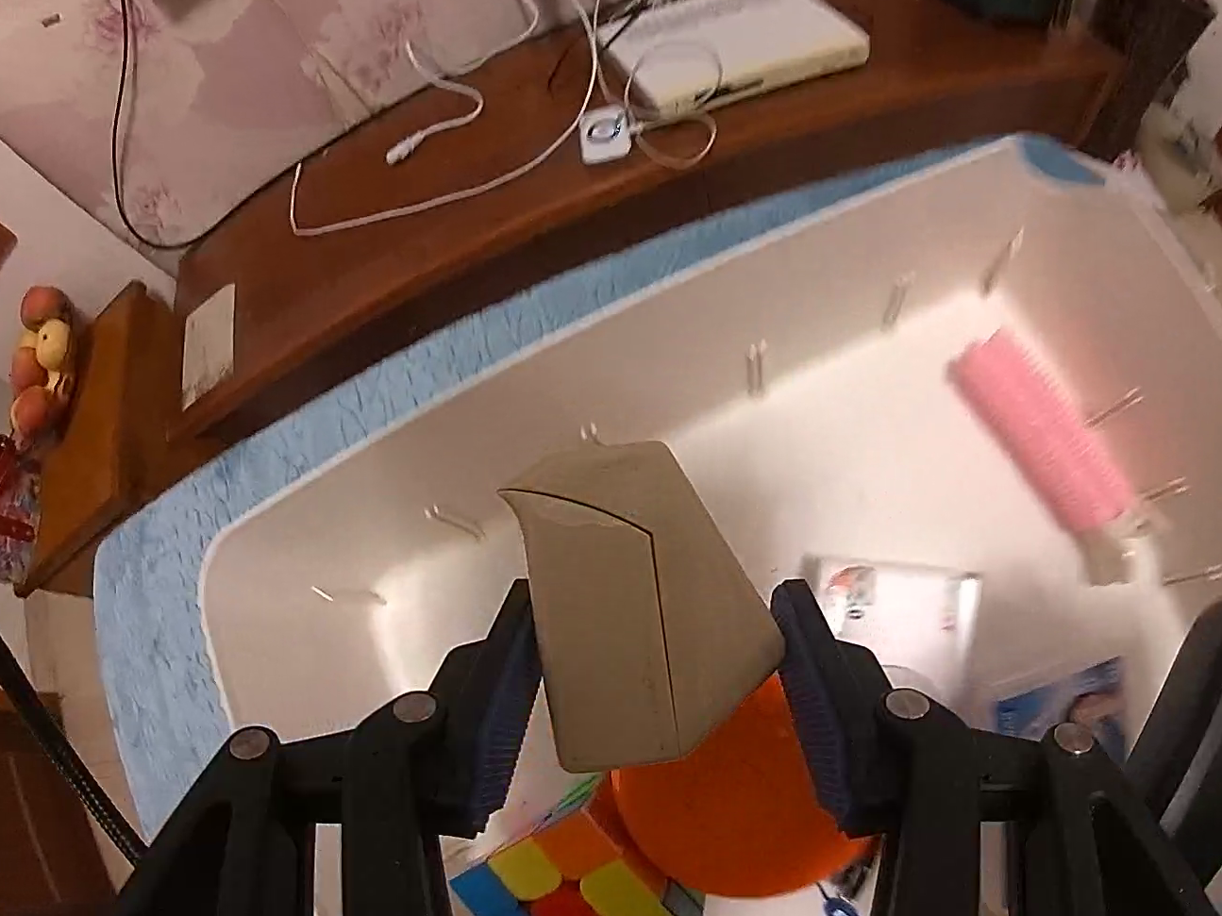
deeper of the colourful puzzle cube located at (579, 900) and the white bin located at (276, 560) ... The white bin.
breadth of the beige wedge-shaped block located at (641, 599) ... 39 mm.
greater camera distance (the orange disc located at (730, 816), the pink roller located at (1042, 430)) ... The pink roller.
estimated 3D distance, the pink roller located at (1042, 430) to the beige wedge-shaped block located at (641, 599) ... 160 mm.
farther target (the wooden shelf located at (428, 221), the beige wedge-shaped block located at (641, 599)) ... The wooden shelf.
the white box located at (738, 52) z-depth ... 613 mm.
